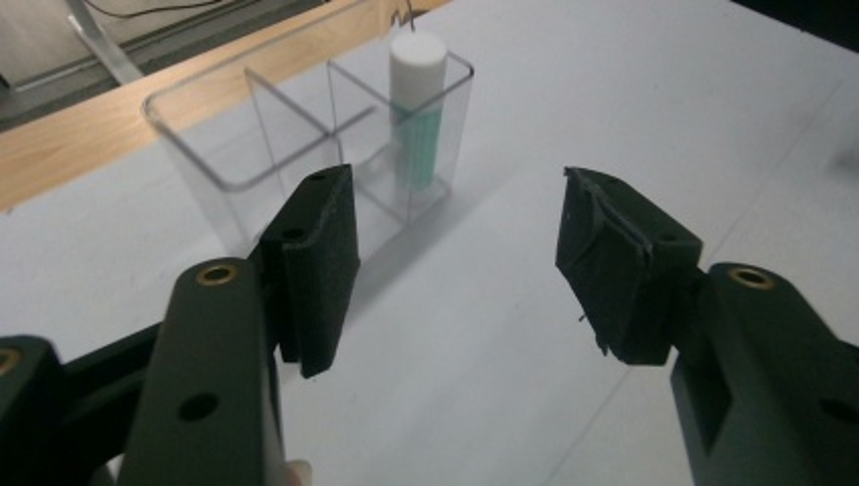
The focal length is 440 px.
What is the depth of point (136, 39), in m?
1.34
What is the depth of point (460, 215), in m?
0.26
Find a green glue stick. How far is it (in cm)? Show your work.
Position in the image: (418, 49)
Edge pixels: (406, 186), (420, 33)
Size in the image = sqrt((420 - 406)^2 + (186 - 33)^2) = 154 px
Physical size ≈ 7.9 cm
Depth = focal length * physical size / size in the image = 440 * 7.9 / 154 = 22.6 cm
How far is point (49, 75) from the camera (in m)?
1.21
